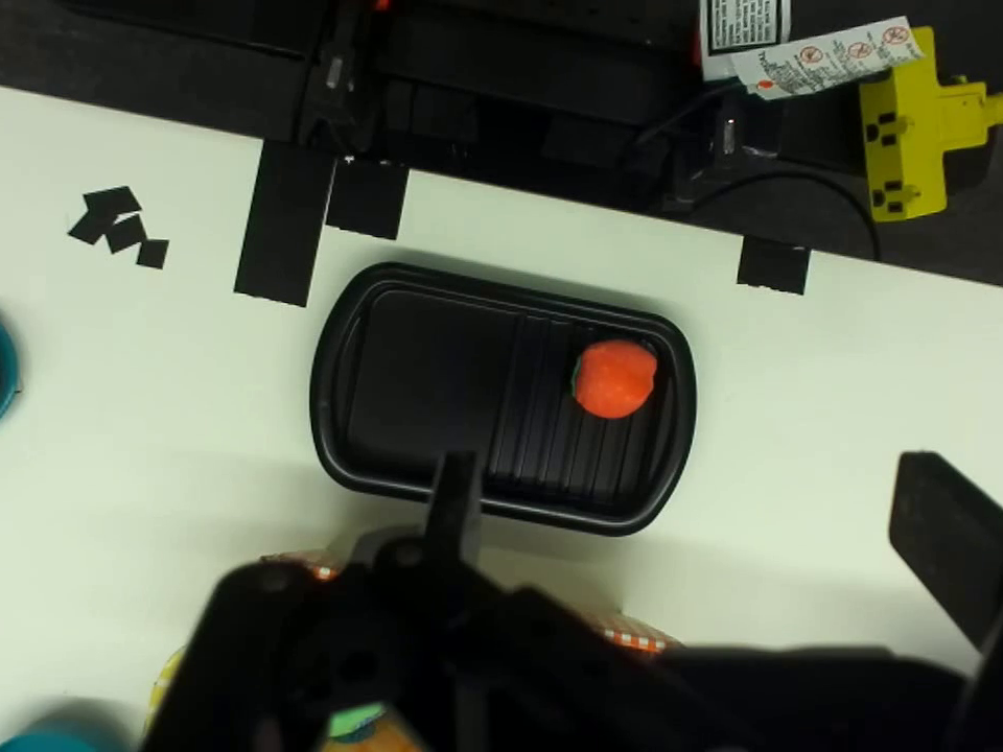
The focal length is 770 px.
**I'm wondering how far the toy at (616,363) is from the white tag at (793,69). (Unit: mm) Digits only.**
197

**Can you tell how far the toy at (616,363) is from the camera, in mm? Digits only.**
487

**depth from camera for the white tag at (793,69)
(Unit: mm) Digits only.**
430

**What's the distance from my viewpoint to the black tray, in mm? Digits only.**
536

